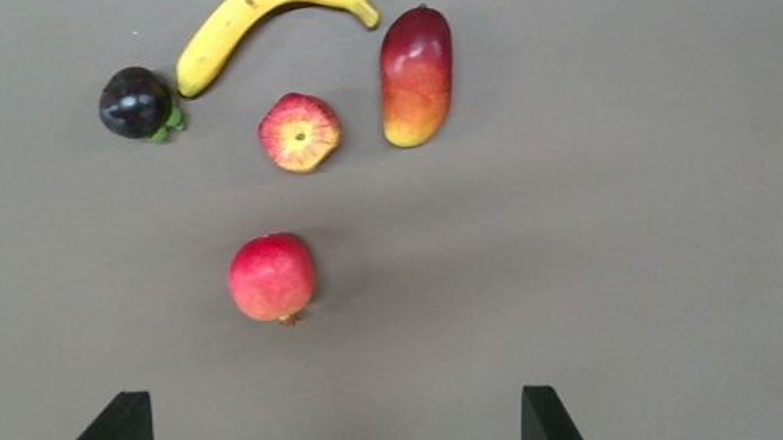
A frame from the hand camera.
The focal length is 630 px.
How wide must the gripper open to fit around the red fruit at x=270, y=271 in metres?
Around 0.076 meters across.
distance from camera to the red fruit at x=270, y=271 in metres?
That's 0.551 meters.
